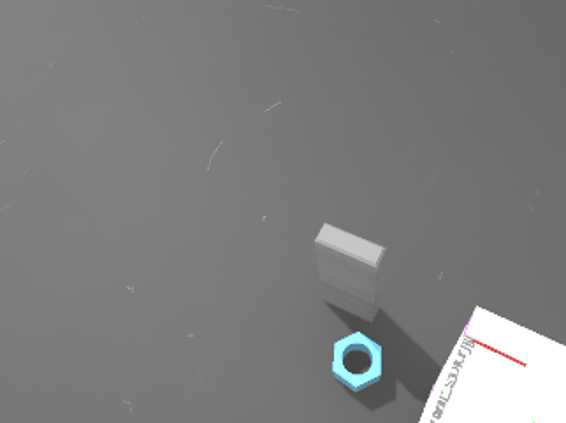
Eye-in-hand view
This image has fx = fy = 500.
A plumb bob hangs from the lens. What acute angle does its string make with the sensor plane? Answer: Approximately 58°.
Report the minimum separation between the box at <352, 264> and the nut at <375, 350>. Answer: Approximately 0.3 inches.
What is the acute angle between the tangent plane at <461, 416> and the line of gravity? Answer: Approximately 55°.
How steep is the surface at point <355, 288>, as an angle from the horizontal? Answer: Approximately 90°.
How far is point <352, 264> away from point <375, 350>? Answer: Approximately 1.6 inches.
